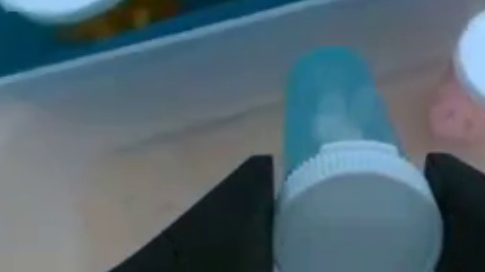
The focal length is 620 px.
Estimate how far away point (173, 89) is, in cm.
19.2
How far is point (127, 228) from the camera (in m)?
0.204
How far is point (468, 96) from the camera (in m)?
0.153
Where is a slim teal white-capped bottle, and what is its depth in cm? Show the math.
Position in the image: (340, 175)
Opposite edges: (284, 175), (422, 175)
Apparent span = 422 − 284 = 138 px
Physical span ≈ 2.0 cm
Depth = focal length × physical span ÷ apparent span = 620 × 2.0 ÷ 138 = 9.0 cm
